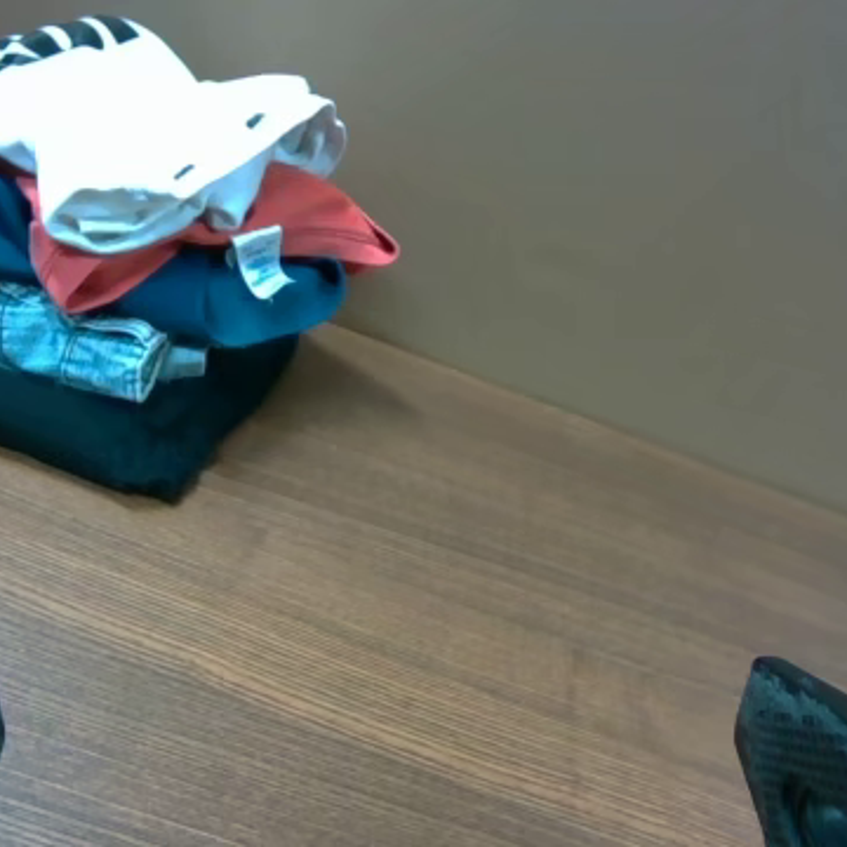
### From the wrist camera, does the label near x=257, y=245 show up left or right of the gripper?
left

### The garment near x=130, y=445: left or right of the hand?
left

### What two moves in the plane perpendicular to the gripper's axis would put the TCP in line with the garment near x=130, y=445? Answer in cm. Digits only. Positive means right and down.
[-11.9, 10.1]

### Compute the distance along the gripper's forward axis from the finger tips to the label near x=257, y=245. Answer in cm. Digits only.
34.2

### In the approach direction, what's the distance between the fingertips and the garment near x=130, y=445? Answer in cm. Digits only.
25.8

